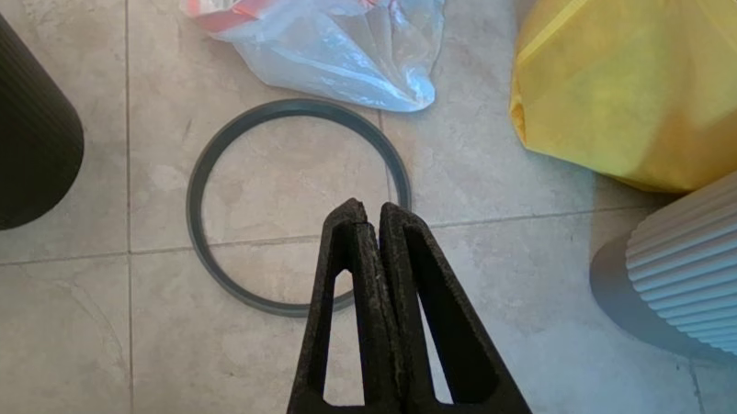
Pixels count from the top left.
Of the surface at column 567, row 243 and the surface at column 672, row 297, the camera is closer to the surface at column 672, row 297.
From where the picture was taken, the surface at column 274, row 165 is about 27.4 inches away.
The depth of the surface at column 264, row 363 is 24.7 inches.
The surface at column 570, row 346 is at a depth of 25.7 inches.
